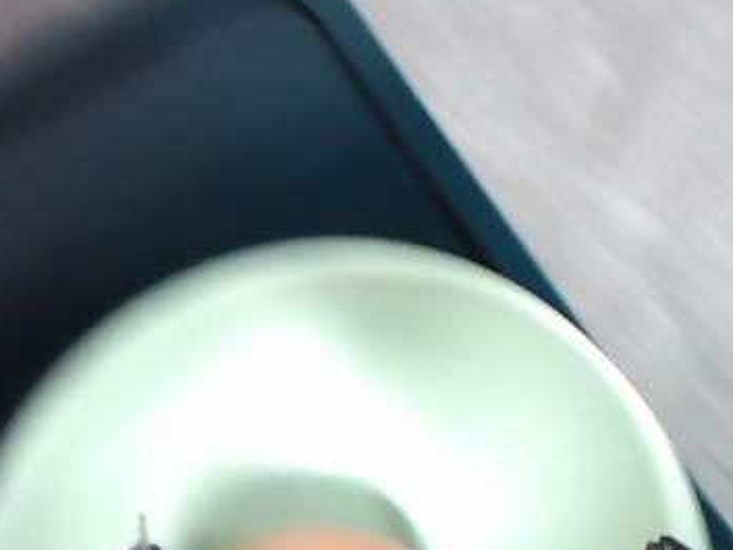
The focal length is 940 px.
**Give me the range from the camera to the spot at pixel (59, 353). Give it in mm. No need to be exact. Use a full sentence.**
The spot at pixel (59, 353) has a depth from the camera of 228 millimeters.

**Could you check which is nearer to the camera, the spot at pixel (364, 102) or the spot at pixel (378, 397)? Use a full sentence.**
In this photo, of the spot at pixel (364, 102) and the spot at pixel (378, 397), the one closer to the camera is the spot at pixel (378, 397).

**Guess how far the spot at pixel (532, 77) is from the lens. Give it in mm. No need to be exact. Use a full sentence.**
Measured from the camera, the spot at pixel (532, 77) is 264 millimeters away.

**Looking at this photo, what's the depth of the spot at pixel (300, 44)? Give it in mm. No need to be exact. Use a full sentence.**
Along the camera's viewing axis, the spot at pixel (300, 44) is 251 millimeters out.

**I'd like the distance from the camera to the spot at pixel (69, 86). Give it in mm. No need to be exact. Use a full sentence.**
The range from the camera to the spot at pixel (69, 86) is 240 millimeters.

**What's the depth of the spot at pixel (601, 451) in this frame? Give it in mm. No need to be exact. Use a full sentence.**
The range from the camera to the spot at pixel (601, 451) is 194 millimeters.

